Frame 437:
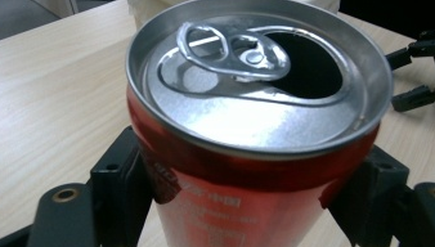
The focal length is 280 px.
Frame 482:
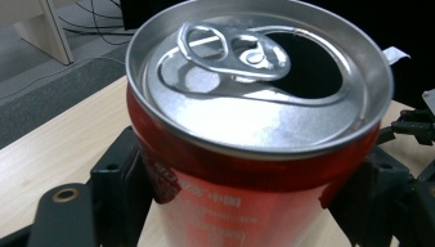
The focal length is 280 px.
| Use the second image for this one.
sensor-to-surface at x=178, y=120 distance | 6.3 cm |
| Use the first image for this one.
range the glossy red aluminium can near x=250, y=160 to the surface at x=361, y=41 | 5.2 cm |
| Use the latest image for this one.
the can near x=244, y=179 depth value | 5.8 cm |
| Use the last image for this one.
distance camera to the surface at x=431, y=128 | 37.4 cm |
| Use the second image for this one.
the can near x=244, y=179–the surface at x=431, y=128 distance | 42.3 cm |
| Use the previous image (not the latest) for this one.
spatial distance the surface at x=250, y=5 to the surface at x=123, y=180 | 6.7 cm |
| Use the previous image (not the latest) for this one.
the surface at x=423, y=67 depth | 42.4 cm |
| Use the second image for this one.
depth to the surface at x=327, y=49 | 8.3 cm |
